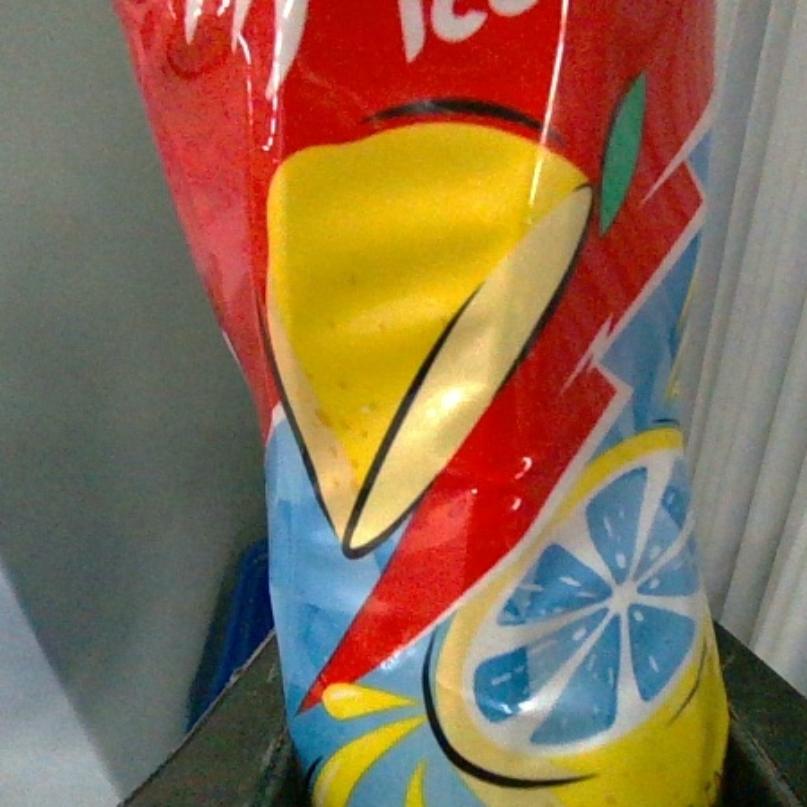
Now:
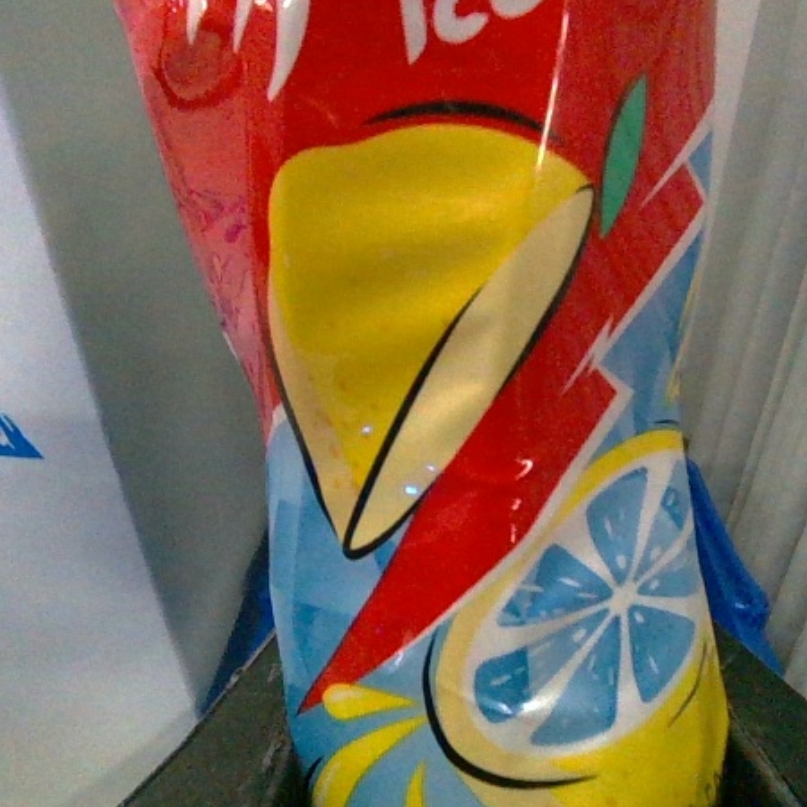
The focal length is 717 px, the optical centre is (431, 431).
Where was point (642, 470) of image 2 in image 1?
moved
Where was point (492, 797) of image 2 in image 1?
moved
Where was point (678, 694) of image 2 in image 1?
on the gripper
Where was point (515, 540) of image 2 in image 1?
moved
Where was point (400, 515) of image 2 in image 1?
moved
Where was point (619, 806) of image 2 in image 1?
moved
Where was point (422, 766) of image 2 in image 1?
moved
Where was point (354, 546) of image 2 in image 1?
moved
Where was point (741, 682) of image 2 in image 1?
on the gripper
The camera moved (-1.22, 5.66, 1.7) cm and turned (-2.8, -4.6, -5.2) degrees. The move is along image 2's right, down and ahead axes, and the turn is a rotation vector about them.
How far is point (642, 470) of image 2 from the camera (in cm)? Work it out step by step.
Same point in image 1: it moved, so can't triangulate
Depth ≈ 6.6 cm
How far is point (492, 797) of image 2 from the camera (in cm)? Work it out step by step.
Same point in image 1: it moved, so can't triangulate
Depth ≈ 6.3 cm
